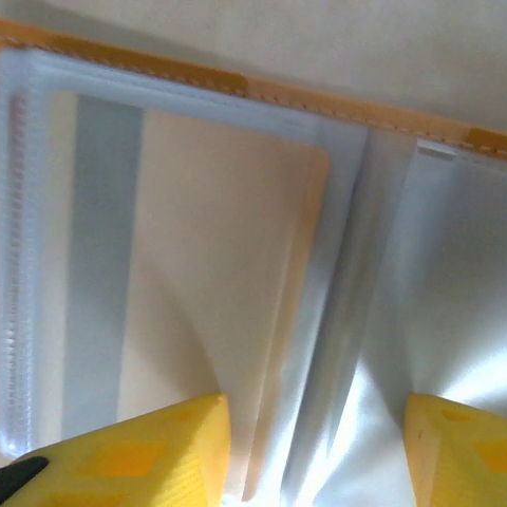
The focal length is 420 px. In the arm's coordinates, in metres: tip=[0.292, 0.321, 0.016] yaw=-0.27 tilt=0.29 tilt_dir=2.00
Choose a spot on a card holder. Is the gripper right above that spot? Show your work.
Card holder: at (394, 254)
Spot straight below the gripper: (318, 414)
Offset right in the picture ~ 0.015 m
Offset up in the picture ~ 0.038 m
Picture right, in the arm's axes = (cos(yaw), sin(yaw)) = (cos(-0.27), sin(-0.27)) = (0.964, -0.267)
Picture up, in the arm's axes = (-sin(yaw), cos(yaw)) = (0.267, 0.964)
Move = offset right * picture right + offset up * picture up = 0.015 * (0.964, -0.267) + 0.038 * (0.267, 0.964) = (0.025, 0.033) m
Goal = tip + move = (0.292, 0.321) + (0.025, 0.033) = (0.317, 0.354) m
Length of the move = sqrt(0.025**2 + 0.033**2) = 0.041 m
Lined up (within 0.02 m)? 0.041 >= 0.02, so no
